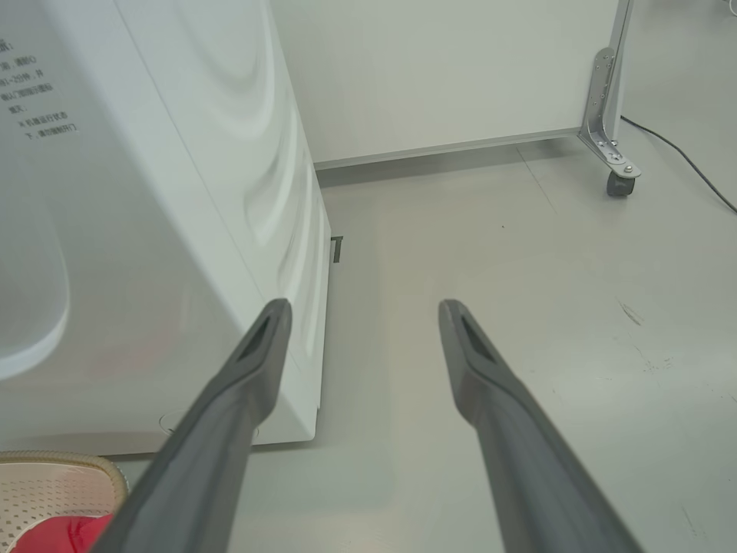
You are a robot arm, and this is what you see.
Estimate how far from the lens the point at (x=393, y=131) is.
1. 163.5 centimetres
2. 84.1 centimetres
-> 2
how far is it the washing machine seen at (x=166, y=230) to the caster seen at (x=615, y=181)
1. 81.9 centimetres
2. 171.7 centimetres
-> 1
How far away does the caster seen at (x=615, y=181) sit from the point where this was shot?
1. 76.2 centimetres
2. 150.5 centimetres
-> 1
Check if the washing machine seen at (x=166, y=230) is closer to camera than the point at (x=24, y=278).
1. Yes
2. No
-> 1
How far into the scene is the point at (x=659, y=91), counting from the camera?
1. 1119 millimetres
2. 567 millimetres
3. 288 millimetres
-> 1
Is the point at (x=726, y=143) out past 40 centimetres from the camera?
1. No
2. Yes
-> 2
